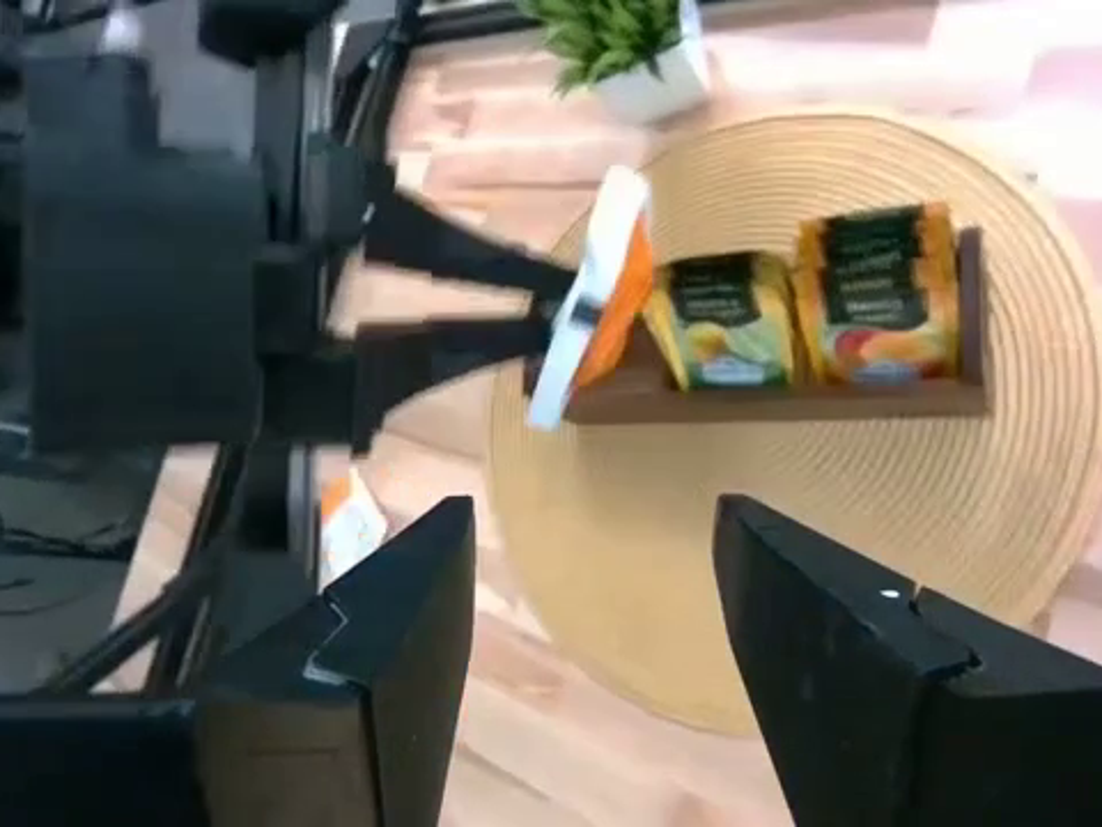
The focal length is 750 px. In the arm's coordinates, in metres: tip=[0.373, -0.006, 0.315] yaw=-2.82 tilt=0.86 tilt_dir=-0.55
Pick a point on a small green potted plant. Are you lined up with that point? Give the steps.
Small green potted plant: at (625, 44)
Spot straight below the gripper: (959, 581)
Error right in the image ≈ -0.121 m
Error up in the image ≈ 0.302 m
Image right, in the arm's axes = (cos(yaw), sin(yaw)) = (cos(-2.82), sin(-2.82)) = (-0.949, -0.316)
Image up, in the arm's axes = (-sin(yaw), cos(yaw)) = (0.316, -0.949)
Move = error right * image right + error up * image up = -0.121 * (-0.949, -0.316) + 0.302 * (0.316, -0.949) = (0.210, -0.248) m
New position = tip + move = (0.373, -0.006) + (0.210, -0.248) = (0.583, -0.254) m
Length of the move = sqrt(0.210^2 + (-0.248)^2) = 0.325 m
Lined up (within 0.02 m)? 0.325 >= 0.02, so no
